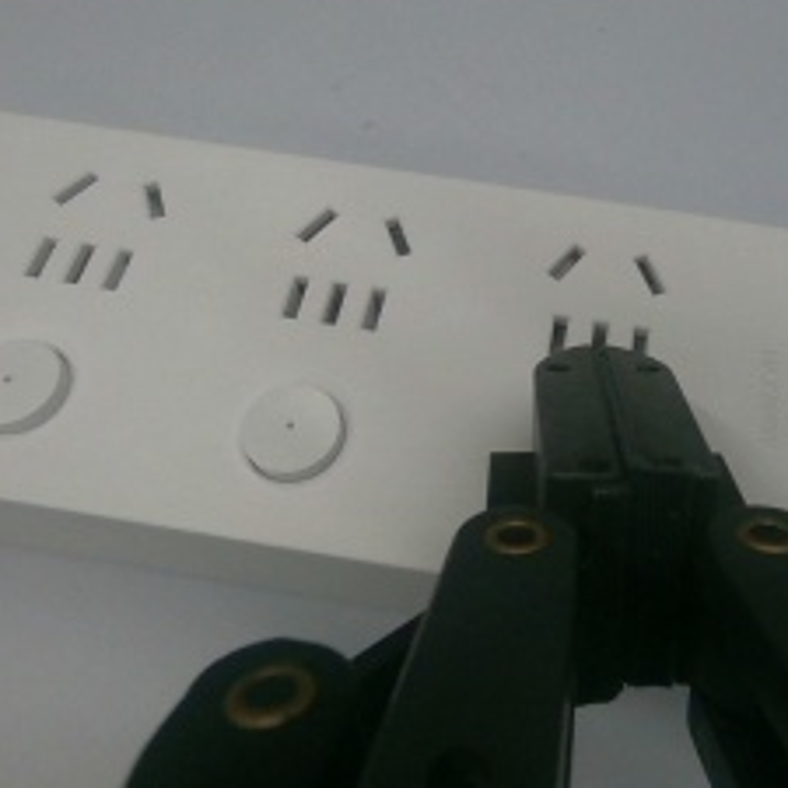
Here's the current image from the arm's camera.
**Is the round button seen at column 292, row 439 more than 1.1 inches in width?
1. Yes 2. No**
2.

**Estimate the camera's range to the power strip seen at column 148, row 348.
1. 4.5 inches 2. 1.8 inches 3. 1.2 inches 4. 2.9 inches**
1.

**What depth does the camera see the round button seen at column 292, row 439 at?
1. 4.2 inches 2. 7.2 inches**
1.

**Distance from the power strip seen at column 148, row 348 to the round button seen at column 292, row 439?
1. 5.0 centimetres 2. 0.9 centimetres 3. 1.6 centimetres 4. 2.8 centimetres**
4.

